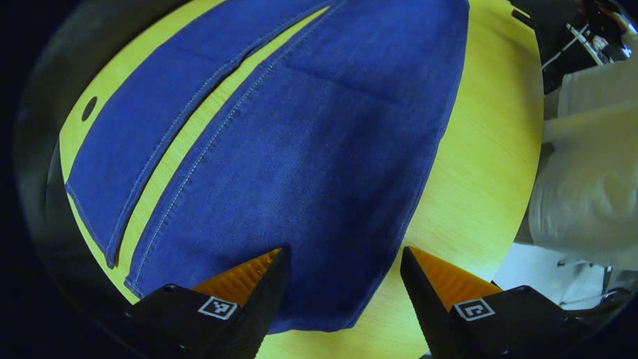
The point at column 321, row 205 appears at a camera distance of 16 centimetres.
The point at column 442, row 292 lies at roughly 8 centimetres from the camera.
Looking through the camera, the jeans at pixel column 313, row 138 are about 17 centimetres away.
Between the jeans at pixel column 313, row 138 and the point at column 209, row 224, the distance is 11 centimetres.
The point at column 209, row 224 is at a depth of 16 centimetres.
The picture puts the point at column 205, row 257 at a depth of 16 centimetres.
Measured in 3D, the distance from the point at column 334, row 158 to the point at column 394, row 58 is 14 centimetres.
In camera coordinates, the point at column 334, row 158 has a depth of 17 centimetres.
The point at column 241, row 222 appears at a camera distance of 16 centimetres.
